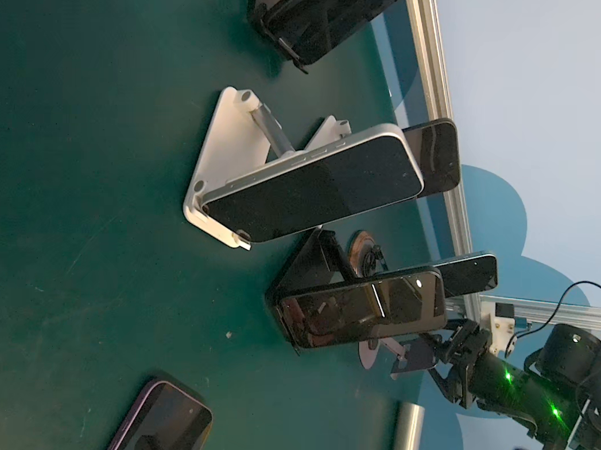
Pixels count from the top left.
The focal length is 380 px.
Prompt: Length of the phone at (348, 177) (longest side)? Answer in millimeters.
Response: 145mm

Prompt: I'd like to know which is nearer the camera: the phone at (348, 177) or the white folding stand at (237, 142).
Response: the phone

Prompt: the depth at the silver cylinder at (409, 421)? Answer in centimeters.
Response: 71.1cm

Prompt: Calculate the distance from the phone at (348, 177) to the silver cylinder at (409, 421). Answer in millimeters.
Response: 597mm

